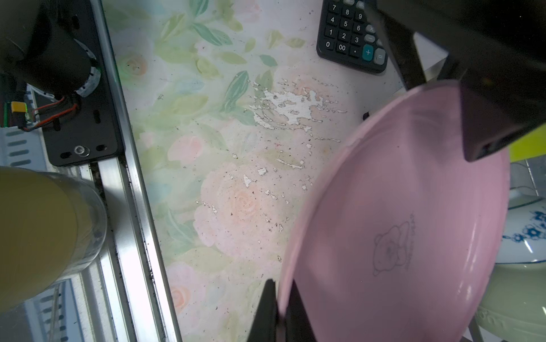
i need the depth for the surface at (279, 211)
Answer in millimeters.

Approximately 266 mm.

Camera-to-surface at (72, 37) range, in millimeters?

228 mm from the camera.

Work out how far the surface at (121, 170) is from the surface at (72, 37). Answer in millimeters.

About 155 mm, straight-line.

